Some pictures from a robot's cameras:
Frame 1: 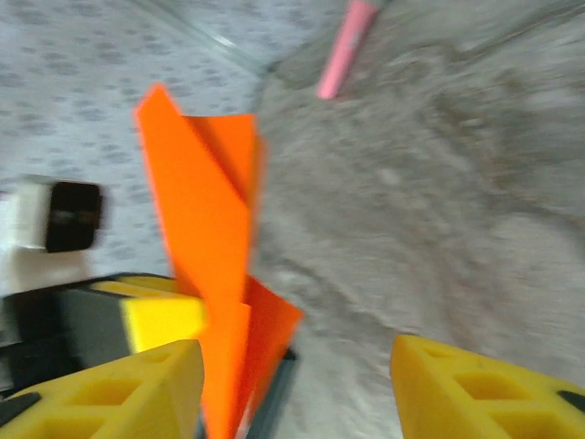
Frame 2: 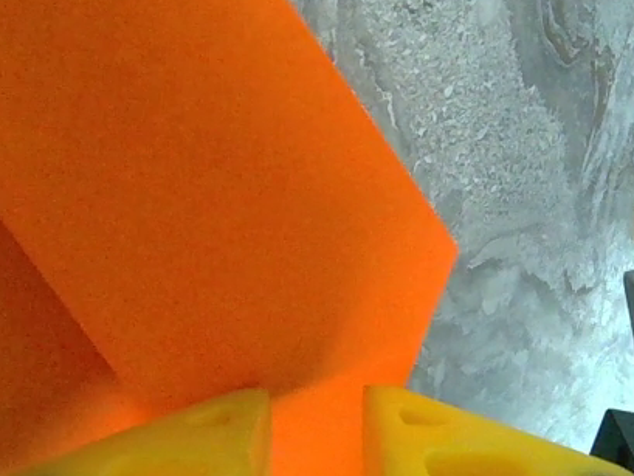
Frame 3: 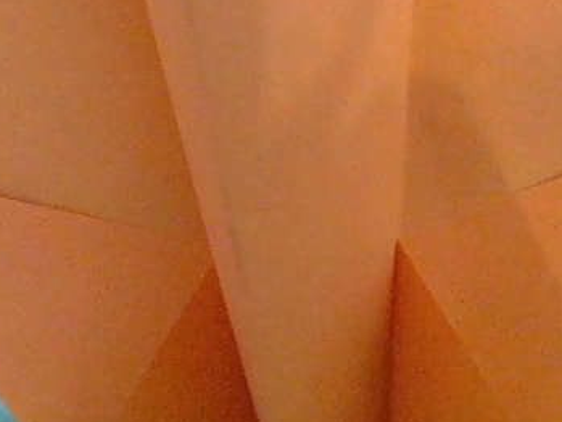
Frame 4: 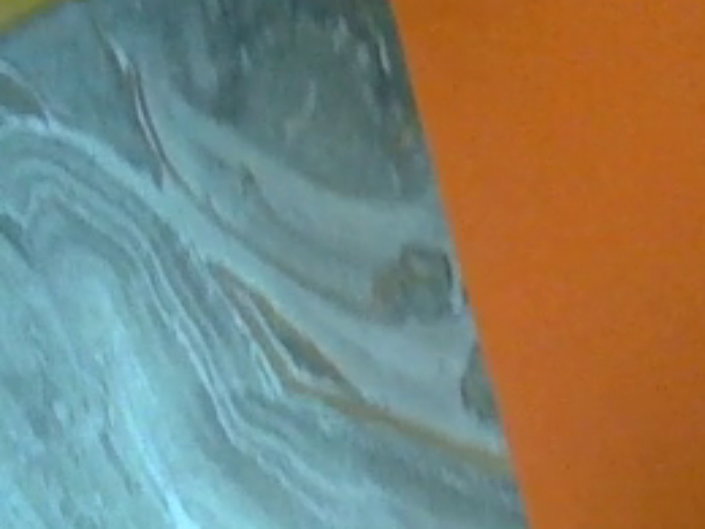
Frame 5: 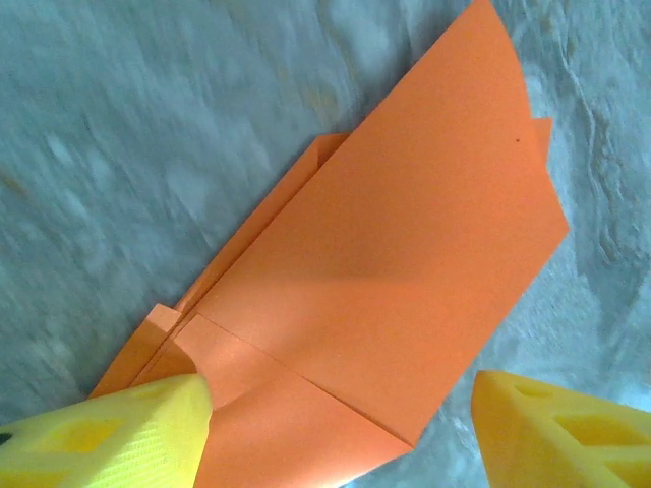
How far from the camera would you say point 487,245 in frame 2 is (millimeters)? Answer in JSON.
{"answer_mm": 186}
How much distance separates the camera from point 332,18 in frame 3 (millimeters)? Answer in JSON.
{"answer_mm": 78}
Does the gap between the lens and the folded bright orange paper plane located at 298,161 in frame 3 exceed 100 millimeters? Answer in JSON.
{"answer": false}
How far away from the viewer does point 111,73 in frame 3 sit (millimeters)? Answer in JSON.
{"answer_mm": 89}
